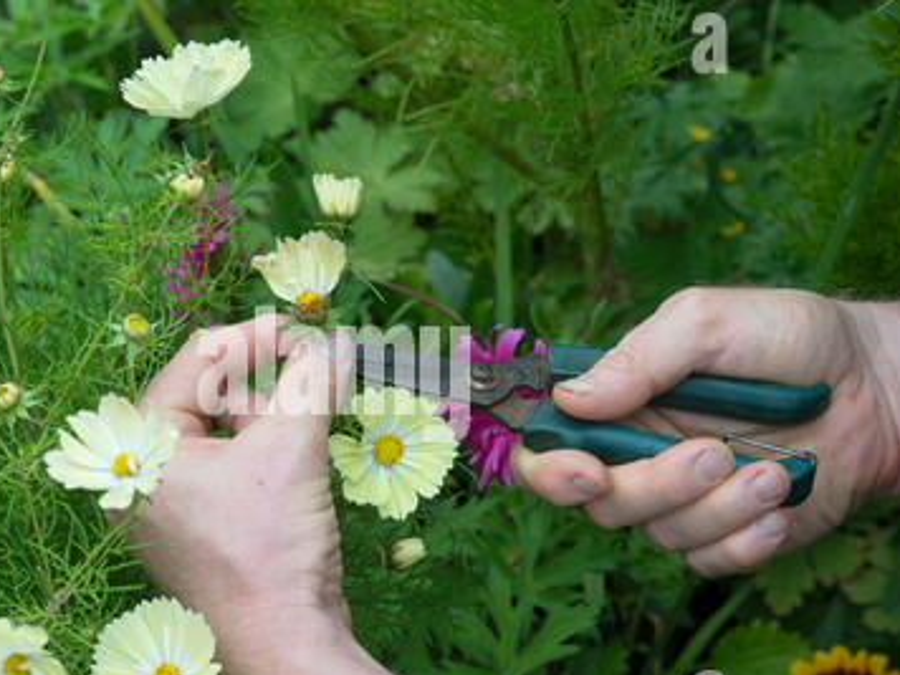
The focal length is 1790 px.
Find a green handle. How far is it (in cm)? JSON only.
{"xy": [638, 446], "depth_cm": 68.2}
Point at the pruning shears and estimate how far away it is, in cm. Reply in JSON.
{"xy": [600, 436], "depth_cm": 68.2}
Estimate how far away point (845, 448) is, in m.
0.766
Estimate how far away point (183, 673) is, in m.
0.567
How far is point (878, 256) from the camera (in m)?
0.839
